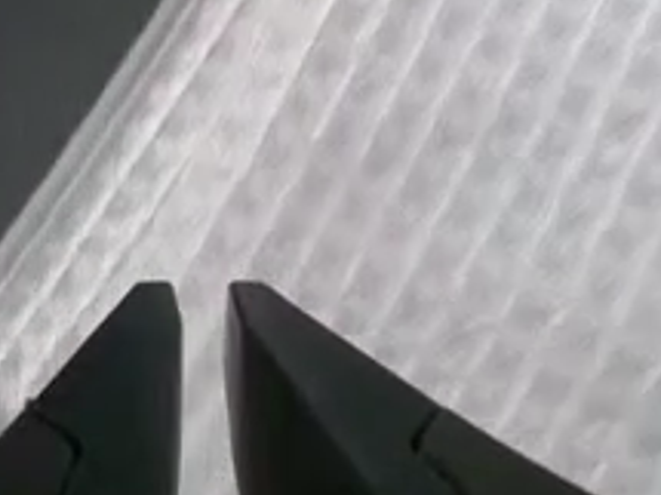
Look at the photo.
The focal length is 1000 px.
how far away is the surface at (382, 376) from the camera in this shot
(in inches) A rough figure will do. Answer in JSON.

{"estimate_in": 3}

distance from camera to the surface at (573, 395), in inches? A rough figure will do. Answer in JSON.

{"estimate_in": 6}

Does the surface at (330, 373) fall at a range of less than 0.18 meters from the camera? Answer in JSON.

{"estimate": true}

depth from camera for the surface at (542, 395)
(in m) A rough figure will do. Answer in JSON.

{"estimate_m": 0.15}

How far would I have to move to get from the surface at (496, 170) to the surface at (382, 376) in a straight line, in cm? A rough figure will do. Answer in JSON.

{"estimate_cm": 7}

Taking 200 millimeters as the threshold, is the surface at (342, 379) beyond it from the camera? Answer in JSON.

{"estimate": false}

